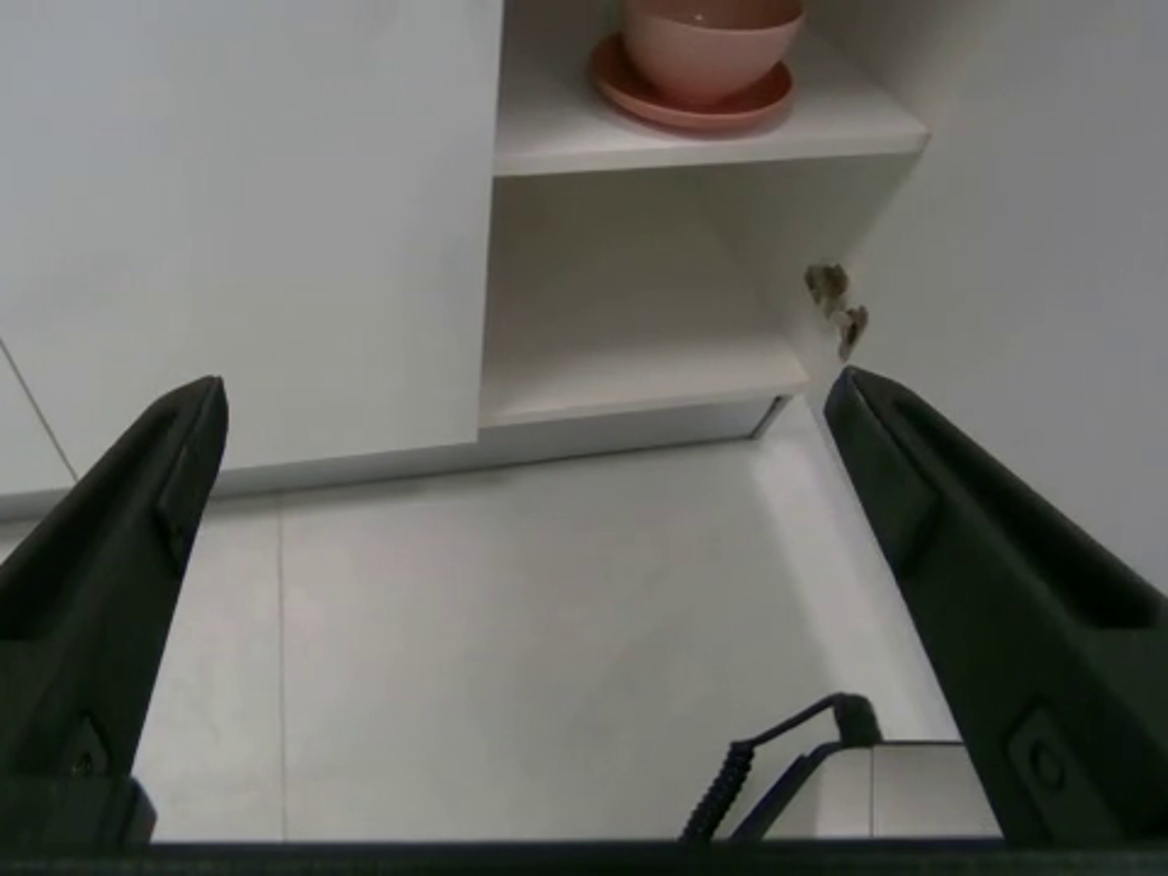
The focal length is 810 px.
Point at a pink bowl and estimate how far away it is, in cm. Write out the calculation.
Location: (704, 45)
Endpoints: (629, 53), (782, 53)
Apparent span = 782 − 629 = 153 px
Physical span ≈ 11.9 cm
Distance = focal length × physical span ÷ apparent span = 810 × 11.9 ÷ 153 = 63.0 cm
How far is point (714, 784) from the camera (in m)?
0.712
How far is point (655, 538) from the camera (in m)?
0.880
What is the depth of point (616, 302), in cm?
93.9
